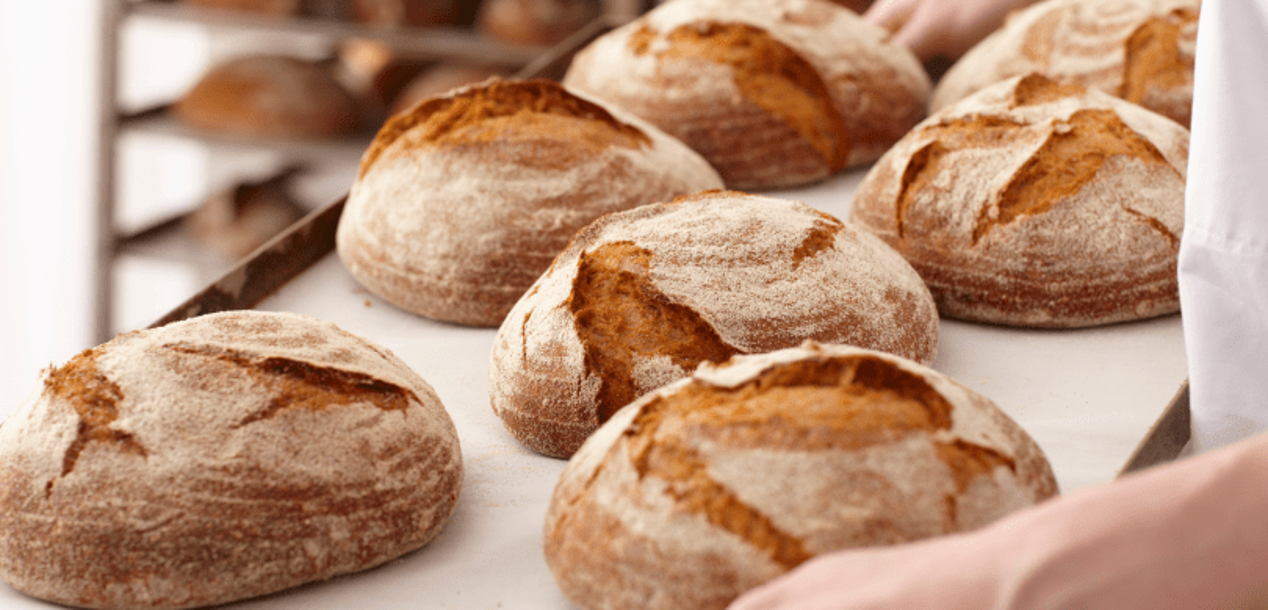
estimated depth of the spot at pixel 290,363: 94.8 centimeters
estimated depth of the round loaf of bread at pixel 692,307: 101.3 centimeters
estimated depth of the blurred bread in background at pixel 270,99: 220.9 centimeters
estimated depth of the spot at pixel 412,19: 228.8 centimeters
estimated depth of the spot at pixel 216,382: 93.2 centimeters
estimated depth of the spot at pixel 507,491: 101.0 centimeters
